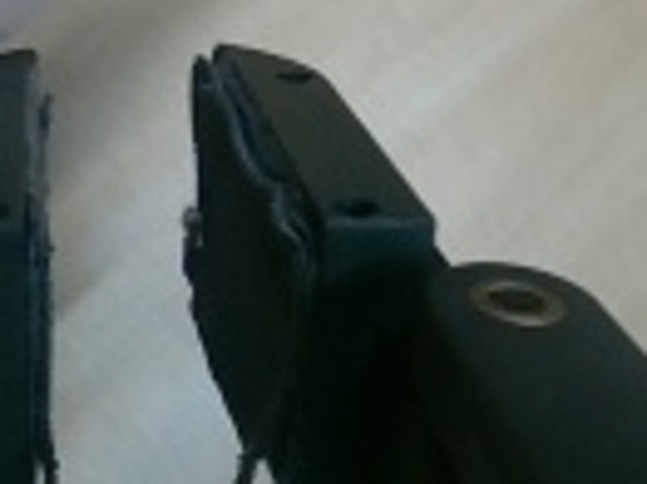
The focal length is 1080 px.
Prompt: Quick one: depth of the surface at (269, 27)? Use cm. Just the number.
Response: 14.2

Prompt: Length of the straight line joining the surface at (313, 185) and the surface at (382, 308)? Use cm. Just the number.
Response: 1.0

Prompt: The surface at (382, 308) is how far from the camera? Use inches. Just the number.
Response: 3.3

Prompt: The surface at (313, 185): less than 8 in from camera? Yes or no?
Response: Yes

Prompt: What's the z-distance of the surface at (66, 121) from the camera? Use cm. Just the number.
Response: 12.8

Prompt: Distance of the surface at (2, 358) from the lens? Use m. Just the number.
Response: 0.076

